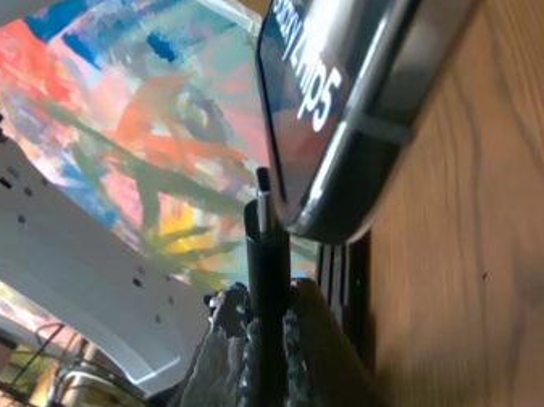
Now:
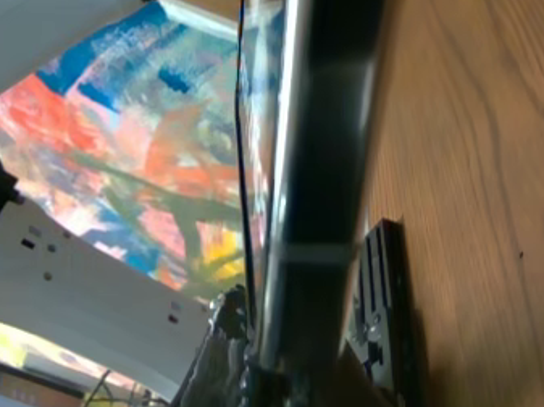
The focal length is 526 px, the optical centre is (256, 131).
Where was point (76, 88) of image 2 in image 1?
[61, 37]
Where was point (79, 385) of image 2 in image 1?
[14, 335]
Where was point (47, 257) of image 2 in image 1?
[23, 200]
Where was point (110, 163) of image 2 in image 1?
[82, 120]
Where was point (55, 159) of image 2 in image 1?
[26, 105]
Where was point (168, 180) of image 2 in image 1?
[138, 145]
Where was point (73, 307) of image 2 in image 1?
[38, 259]
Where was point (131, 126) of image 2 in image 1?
[110, 86]
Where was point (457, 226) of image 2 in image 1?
[425, 238]
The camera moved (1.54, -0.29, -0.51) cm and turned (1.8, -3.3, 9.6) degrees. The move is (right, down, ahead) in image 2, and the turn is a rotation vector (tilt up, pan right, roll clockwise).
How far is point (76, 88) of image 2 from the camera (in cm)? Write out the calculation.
In image 1: (61, 37)
Lens distortion: small
Without the rotation = (61, 37) rotated by (-1.8, 3.3, -9.6) degrees = (84, 86)
Disparity in x = 84 - 76 = 8 px, too small to triangulate
Depth ≈ 97.9 cm
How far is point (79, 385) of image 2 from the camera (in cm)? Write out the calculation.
In image 1: (14, 335)
Lens distortion: small
Without the rotation = (14, 335) rotated by (-1.8, 3.3, -9.6) degrees = (85, 384)
Disparity in x = 85 - 79 = 6 px, too small to triangulate
Depth ≈ 158.7 cm
